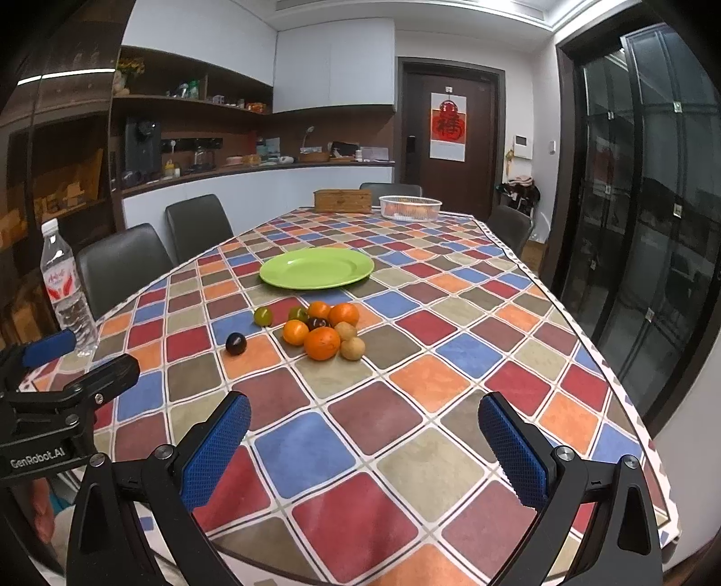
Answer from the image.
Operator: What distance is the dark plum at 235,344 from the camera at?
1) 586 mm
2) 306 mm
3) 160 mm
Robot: 2
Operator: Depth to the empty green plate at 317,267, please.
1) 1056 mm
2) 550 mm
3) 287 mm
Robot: 2
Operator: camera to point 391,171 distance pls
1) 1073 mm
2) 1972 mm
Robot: 2
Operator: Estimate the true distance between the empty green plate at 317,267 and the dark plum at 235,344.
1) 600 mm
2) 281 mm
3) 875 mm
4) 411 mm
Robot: 2
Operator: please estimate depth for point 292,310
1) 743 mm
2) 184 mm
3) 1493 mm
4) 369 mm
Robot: 4
